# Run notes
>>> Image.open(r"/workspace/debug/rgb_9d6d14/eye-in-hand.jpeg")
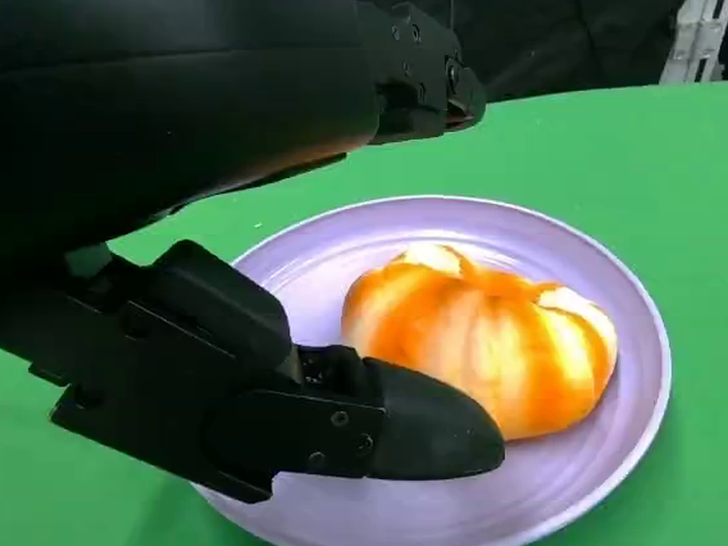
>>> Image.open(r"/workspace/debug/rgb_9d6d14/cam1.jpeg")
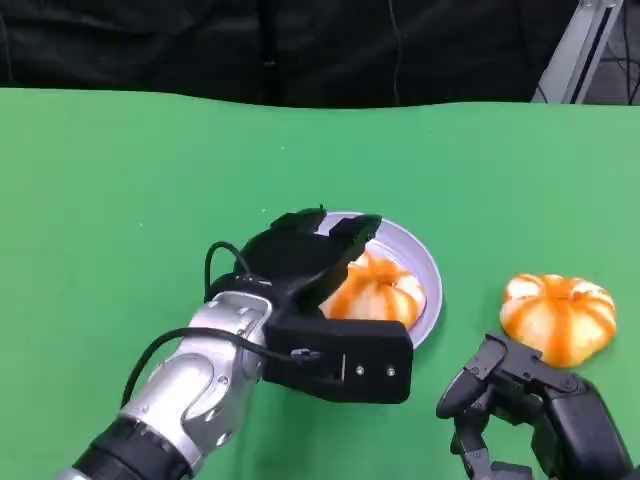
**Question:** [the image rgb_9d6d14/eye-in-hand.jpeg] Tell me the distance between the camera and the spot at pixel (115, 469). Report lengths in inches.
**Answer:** 8 inches

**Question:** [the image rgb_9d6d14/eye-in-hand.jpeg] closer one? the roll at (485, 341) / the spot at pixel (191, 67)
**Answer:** The spot at pixel (191, 67)

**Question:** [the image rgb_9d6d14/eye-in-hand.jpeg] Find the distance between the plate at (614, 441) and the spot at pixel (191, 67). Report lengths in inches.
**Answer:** 7 inches

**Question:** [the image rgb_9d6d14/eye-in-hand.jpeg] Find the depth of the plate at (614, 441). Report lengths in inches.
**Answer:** 7 inches

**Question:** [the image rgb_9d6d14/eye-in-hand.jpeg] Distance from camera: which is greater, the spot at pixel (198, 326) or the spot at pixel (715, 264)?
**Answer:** The spot at pixel (715, 264)

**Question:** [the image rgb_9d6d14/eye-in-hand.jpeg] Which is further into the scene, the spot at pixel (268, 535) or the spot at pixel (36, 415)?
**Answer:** The spot at pixel (36, 415)

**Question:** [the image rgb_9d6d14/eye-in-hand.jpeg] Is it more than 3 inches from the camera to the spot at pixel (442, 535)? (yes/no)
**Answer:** Yes

